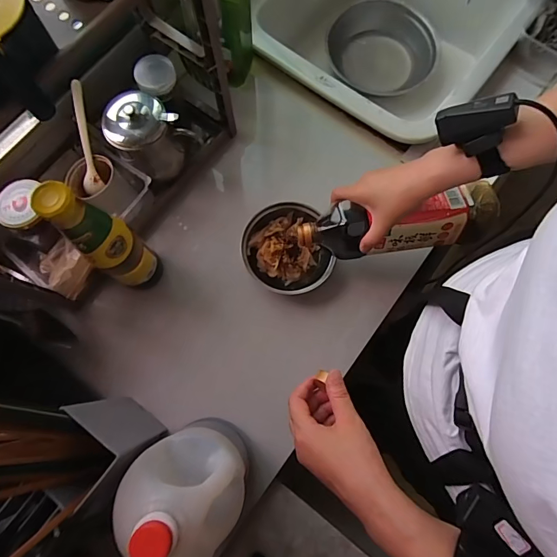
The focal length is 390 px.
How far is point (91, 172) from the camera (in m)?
0.552
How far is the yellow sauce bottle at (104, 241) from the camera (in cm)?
49.7
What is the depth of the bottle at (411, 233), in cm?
53.5
